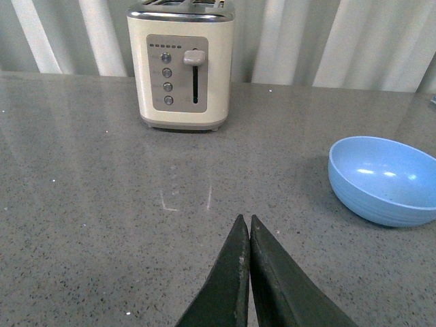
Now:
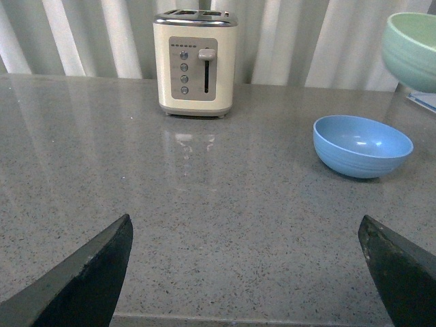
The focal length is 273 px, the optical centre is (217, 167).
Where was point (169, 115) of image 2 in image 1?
[152, 128]
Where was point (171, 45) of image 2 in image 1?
[149, 45]
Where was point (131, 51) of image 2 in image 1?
[113, 45]
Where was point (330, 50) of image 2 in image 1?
[344, 45]
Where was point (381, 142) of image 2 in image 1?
[415, 176]
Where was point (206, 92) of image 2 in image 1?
[195, 102]
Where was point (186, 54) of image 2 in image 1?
[169, 56]
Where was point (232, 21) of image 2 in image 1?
[227, 14]
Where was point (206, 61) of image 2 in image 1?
[194, 66]
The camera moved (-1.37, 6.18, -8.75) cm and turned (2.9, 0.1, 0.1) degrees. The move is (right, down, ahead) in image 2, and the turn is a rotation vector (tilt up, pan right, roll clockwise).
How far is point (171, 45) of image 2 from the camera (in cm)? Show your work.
Same point in image 1: (149, 45)
Lens distortion: small
Corrected for the turn = (149, 45) rotated by (-2.9, -0.1, -0.1) degrees = (150, 61)
Shift in x = 150 - 171 = -21 px
Pixels from centre = 150 - 217 = -67 px
Depth = (focal length * move right - pixels from centre * move ahead) / shift = (273 * (-1.37) - (-67) * (-8.75)) / (-21) = (-374.01 - 586.25) / (-21) = -960.26 / (-21) = 45.7 cm
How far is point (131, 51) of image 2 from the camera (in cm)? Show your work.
Same point in image 1: (113, 45)
Lens distortion: small
Corrected for the turn = (113, 45) rotated by (-2.9, -0.1, -0.1) degrees = (114, 61)
Shift in x = 114 - 131 = -17 px
Pixels from centre = 114 - 217 = -103 px
Depth = (focal length * move right - pixels from centre * move ahead) / shift = (273 * (-1.37) - (-103) * (-8.75)) / (-17) = (-374.01 - 901.25) / (-17) = -1275.26 / (-17) = 75.0 cm
